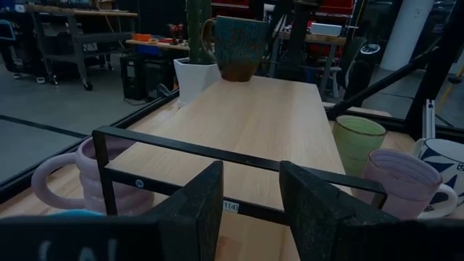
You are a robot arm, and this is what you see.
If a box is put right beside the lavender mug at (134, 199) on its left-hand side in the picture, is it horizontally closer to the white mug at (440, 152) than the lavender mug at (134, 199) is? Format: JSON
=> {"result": "no"}
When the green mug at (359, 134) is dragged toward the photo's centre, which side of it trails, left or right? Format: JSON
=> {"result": "right"}
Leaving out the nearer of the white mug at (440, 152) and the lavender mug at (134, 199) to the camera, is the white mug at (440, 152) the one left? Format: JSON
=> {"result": "yes"}
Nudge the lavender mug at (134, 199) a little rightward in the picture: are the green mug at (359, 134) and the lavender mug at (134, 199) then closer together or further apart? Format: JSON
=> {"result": "closer together"}
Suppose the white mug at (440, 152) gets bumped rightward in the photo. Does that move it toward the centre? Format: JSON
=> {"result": "no"}
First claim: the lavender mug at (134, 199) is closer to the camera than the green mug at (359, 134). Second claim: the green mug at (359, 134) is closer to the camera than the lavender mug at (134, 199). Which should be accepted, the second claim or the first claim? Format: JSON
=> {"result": "the first claim"}
